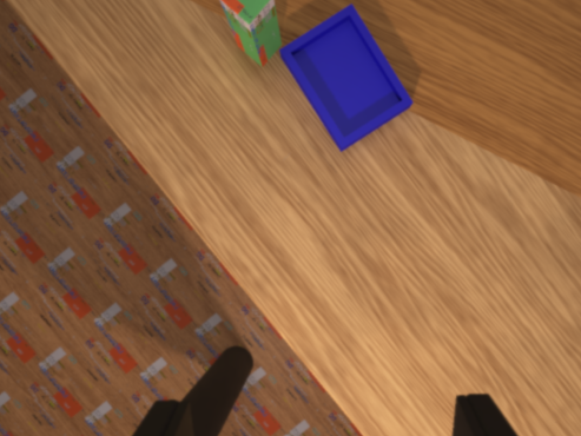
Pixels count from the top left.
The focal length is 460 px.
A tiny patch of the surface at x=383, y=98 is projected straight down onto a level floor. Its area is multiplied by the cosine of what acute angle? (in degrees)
0
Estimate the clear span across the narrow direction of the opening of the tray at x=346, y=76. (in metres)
0.050
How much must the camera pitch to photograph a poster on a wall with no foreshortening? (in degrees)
86
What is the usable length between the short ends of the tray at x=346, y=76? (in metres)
0.071
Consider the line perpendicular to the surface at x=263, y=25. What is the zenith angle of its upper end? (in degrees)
90
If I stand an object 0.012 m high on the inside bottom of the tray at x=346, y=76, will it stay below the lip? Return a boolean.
False
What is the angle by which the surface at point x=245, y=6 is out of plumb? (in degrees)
90
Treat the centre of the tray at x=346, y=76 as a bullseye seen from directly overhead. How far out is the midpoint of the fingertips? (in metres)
0.164
